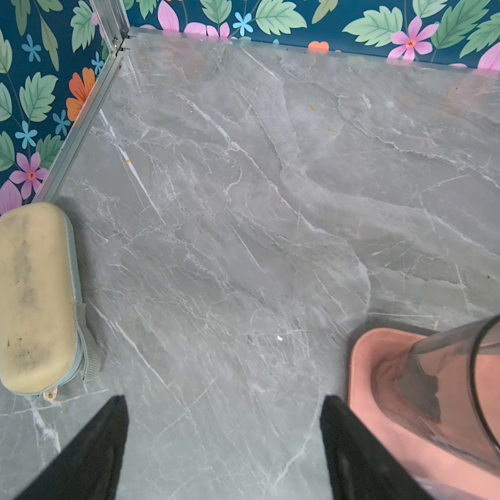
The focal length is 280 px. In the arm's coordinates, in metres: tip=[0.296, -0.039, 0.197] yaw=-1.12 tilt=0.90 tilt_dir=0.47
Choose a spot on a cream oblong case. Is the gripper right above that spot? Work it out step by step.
Cream oblong case: at (35, 298)
Spot straight below the gripper: (229, 399)
Gap right in the image ≈ -0.179 m
Gap up in the image ≈ 0.081 m
Image right, in the arm's axes = (cos(yaw), sin(yaw)) = (cos(-1.12), sin(-1.12)) = (0.436, -0.900)
Image up, in the arm's axes = (-sin(yaw), cos(yaw)) = (0.900, 0.436)
Move = gap right × image right + gap up × image up = -0.179 × (0.436, -0.900) + 0.081 × (0.900, 0.436) = (-0.005, 0.196) m
New position = tip + move = (0.296, -0.039) + (-0.005, 0.196) = (0.291, 0.157) m
Distance to move = √((-0.005)² + 0.196²) = 0.196 m
Lined up (within 0.02 m)? 0.196 ≥ 0.02, so no
